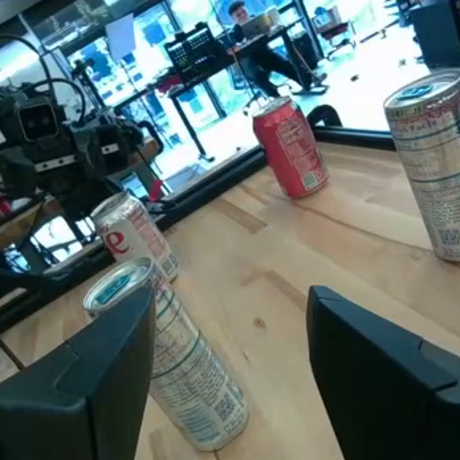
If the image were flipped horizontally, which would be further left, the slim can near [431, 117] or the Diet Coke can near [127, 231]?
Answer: the slim can
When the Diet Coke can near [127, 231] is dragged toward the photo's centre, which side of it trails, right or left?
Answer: left
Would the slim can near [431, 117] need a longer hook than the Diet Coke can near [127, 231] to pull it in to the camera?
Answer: no
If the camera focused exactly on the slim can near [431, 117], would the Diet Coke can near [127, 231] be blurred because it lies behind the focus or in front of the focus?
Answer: behind the focus
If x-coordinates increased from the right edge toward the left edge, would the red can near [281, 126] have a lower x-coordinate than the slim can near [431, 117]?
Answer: no
